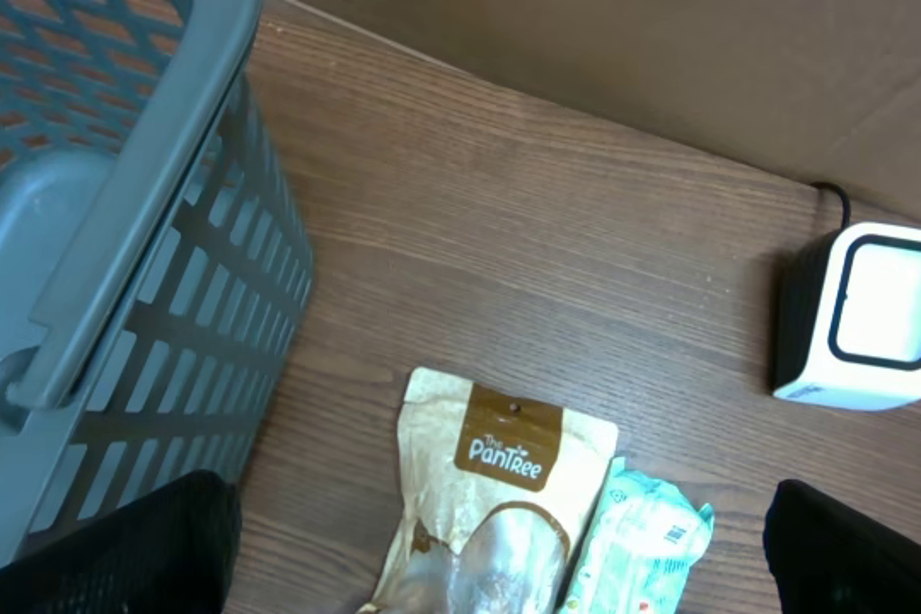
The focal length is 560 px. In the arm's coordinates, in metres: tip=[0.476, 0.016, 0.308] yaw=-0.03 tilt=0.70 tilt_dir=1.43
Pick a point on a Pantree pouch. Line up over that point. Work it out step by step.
Pantree pouch: pixel (505, 454)
Spot straight below the gripper: (458, 461)
Error right in the picture ≈ 0.031 m
Error up in the picture ≈ 0.004 m
Picture right, in the arm's axes = (cos(yaw), sin(yaw)) = (cos(-0.03), sin(-0.03)) = (1.000, -0.030)
Picture up, in the arm's axes = (-sin(yaw), cos(yaw)) = (0.030, 1.000)
Move = error right × picture right + error up × picture up = 0.031 × (1.000, -0.030) + 0.004 × (0.030, 1.000) = (0.031, 0.003) m
Target = tip + move = (0.476, 0.016) + (0.031, 0.003) = (0.507, 0.019) m
Distance to move = √(0.031² + 0.003²) = 0.031 m
Lined up before moving (within 0.02 m)? 0.031 ≥ 0.02, so no
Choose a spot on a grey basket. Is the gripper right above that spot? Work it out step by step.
Grey basket: pixel (130, 248)
Spot straight below the gripper: (458, 461)
Error right in the picture ≈ -0.094 m
Error up in the picture ≈ 0.060 m
Picture right, in the arm's axes = (cos(yaw), sin(yaw)) = (cos(-0.03), sin(-0.03)) = (1.000, -0.030)
Picture up, in the arm's axes = (-sin(yaw), cos(yaw)) = (0.030, 1.000)
Move = error right × picture right + error up × picture up = -0.094 × (1.000, -0.030) + 0.060 × (0.030, 1.000) = (-0.092, 0.063) m
Target = tip + move = (0.476, 0.016) + (-0.092, 0.063) = (0.384, 0.079) m
Distance to move = √((-0.092)² + 0.063²) = 0.112 m
Lined up (within 0.02 m)? 0.112 ≥ 0.02, so no
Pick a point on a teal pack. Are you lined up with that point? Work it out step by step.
Teal pack: pixel (650, 534)
Spot straight below the gripper: (458, 461)
Error right in the picture ≈ 0.131 m
Error up in the picture ≈ -0.049 m
Picture right, in the arm's axes = (cos(yaw), sin(yaw)) = (cos(-0.03), sin(-0.03)) = (1.000, -0.030)
Picture up, in the arm's axes = (-sin(yaw), cos(yaw)) = (0.030, 1.000)
Move = error right × picture right + error up × picture up = 0.131 × (1.000, -0.030) + (-0.049) × (0.030, 1.000) = (0.130, -0.053) m
Target = tip + move = (0.476, 0.016) + (0.130, -0.053) = (0.606, -0.037) m
Distance to move = √(0.130² + (-0.053)²) = 0.140 m
Lined up (within 0.02 m)? 0.140 ≥ 0.02, so no
